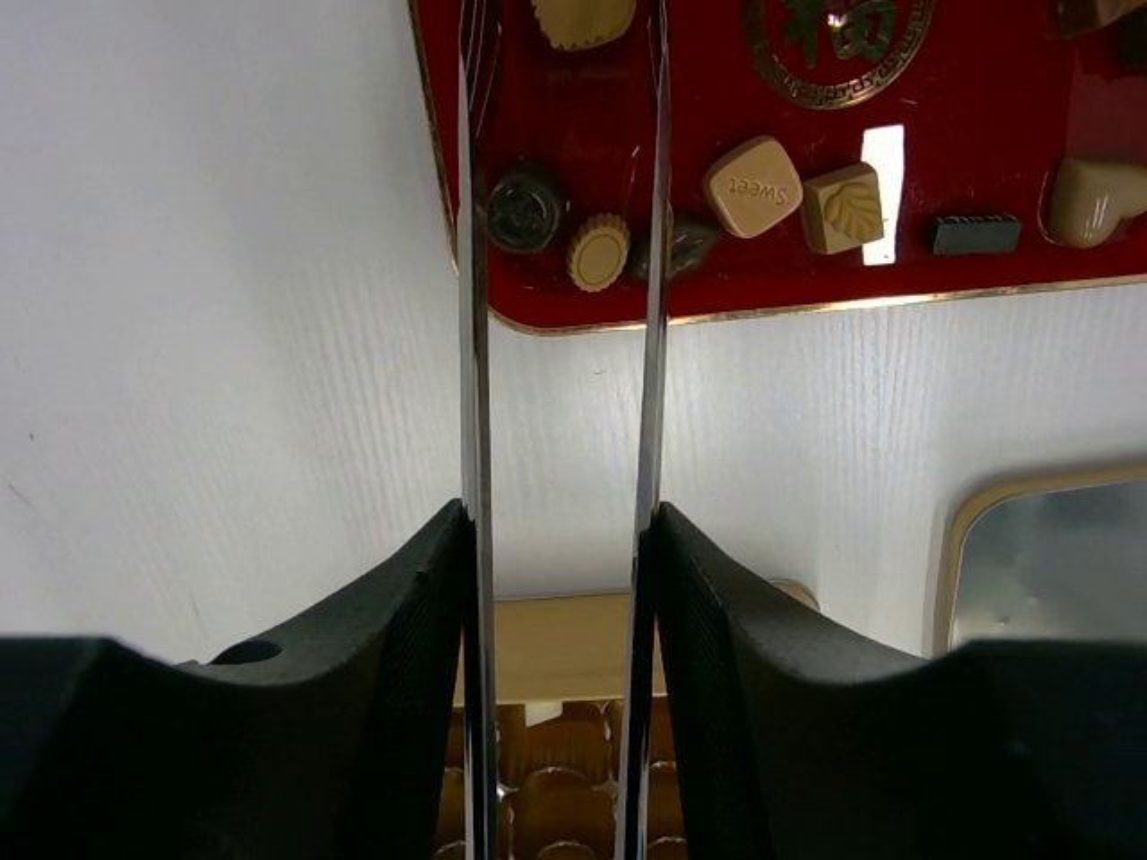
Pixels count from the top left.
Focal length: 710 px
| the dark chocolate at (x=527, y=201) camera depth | 0.212 m |
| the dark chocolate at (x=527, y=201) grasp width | 0.022 m |
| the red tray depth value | 0.210 m |
